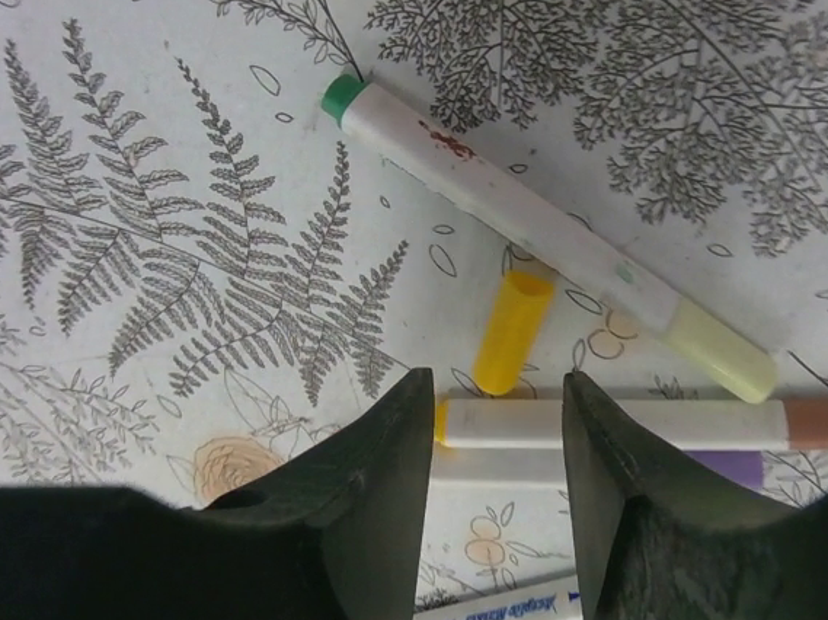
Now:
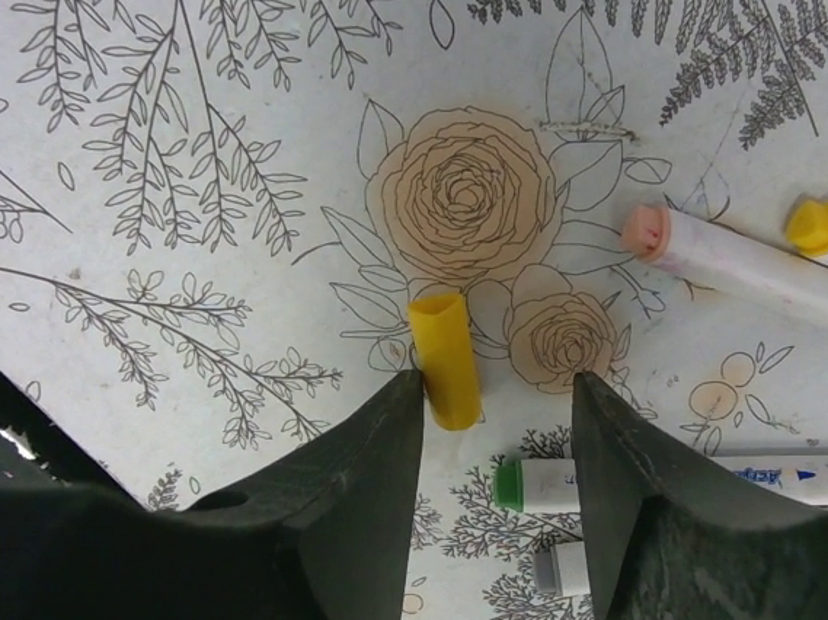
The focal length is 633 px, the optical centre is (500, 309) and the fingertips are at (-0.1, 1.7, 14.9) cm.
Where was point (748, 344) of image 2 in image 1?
[479, 510]
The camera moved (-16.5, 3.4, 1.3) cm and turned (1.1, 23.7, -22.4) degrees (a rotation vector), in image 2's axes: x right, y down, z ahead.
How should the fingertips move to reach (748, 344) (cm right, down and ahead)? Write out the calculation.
Same point in image 1: (479, 510)
Lens distortion: small
With the camera's turn undone = (479, 510) rotated by (-1.1, -23.7, 22.4) degrees = (109, 469)
Disparity in x = 109 - 748 = -639 px
Pixels from centre = 109 - 500 = -391 px
Depth = (focal length · move right - pixels from centre · move ahead) / disparity = (633 · (-16.5) - (-391) · 1.3) / (-639) = (-10444.5 - (-508.3)) / (-639) = -9936.2 / (-639) = 15.5 cm
Right of the camera = (x - centre x) · depth / focal length = (748 - 500) · 15.5 / 633 = 6.1 cm
Down from the camera = (y - centre y) · depth / focal length = (344 - 309) · 15.5 / 633 = 0.9 cm
Offset = (right, down, depth) - fingertips = (6.1, 0.9, 15.5) - (-0.1, 1.7, 14.9) = (6.2, -0.8, 0.6) cm
Is that point where the fingertips would close? no
